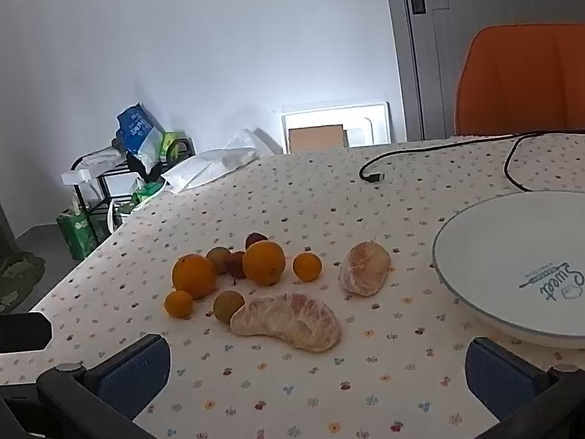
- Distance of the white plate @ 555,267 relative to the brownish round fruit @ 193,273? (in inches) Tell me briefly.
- The brownish round fruit @ 193,273 and the white plate @ 555,267 are 12.2 inches apart.
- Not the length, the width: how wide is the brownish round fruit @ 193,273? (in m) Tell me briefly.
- The real-world width of the brownish round fruit @ 193,273 is close to 0.040 metres.
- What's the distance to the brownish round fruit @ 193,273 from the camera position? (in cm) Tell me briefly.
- The brownish round fruit @ 193,273 appears at a camera distance of 40.1 centimetres.
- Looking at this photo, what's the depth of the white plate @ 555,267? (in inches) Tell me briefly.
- In camera coordinates, the white plate @ 555,267 has a depth of 13.5 inches.
